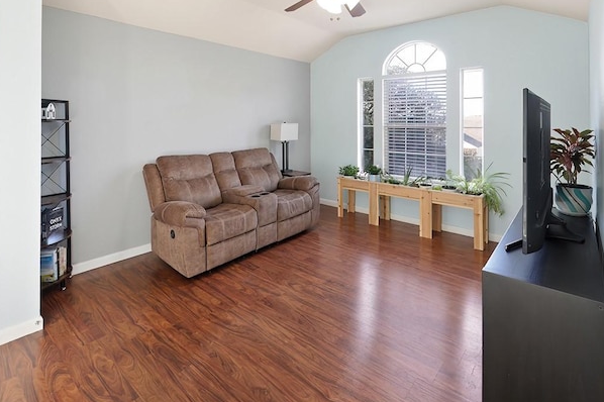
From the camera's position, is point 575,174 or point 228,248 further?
point 228,248

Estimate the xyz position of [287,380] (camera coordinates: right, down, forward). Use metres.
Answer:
(-0.08, 1.01, 2.04)

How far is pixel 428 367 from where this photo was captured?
7.02ft

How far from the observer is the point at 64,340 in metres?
2.41

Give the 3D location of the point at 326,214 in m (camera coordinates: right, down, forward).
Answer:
(0.40, 0.22, 5.89)

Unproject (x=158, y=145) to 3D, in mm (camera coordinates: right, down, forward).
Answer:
(-1658, -634, 4174)

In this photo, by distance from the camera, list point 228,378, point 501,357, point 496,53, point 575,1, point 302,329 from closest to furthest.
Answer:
point 501,357, point 228,378, point 302,329, point 575,1, point 496,53

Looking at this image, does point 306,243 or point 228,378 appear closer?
point 228,378

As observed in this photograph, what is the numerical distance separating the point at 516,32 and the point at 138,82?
13.9 ft

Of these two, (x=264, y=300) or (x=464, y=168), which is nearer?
(x=264, y=300)

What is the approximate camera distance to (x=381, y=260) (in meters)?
3.89

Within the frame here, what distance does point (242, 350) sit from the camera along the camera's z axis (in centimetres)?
231

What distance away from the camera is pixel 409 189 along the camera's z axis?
4.82m

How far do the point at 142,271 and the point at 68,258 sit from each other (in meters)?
0.66

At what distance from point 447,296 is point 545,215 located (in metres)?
1.28

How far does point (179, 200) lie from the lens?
383 centimetres

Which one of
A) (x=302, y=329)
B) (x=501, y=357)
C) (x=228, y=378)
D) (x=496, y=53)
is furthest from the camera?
(x=496, y=53)

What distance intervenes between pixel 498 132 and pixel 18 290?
4.91 meters

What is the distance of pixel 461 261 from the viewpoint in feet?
12.7

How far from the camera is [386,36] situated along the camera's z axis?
5273 mm

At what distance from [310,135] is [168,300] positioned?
167 inches

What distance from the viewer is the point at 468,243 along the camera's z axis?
4442 millimetres

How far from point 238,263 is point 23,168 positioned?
205 cm
